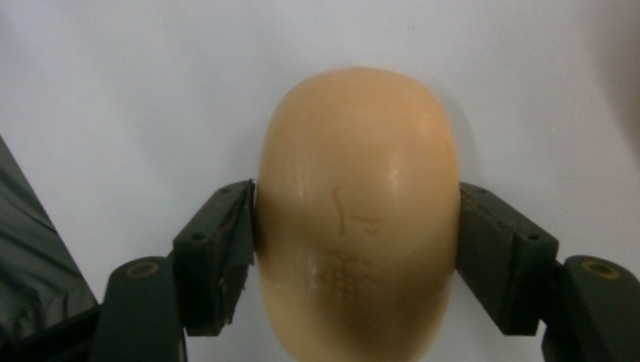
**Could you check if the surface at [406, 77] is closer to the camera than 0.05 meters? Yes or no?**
no

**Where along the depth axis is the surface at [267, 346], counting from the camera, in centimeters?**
The camera is 12 centimeters from the surface at [267, 346].

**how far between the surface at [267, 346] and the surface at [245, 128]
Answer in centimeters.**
I get 8 centimeters.

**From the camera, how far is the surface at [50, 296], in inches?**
The camera is 8 inches from the surface at [50, 296].

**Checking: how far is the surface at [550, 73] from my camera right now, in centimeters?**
Maybe 10 centimeters.

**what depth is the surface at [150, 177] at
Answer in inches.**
Maybe 5 inches.

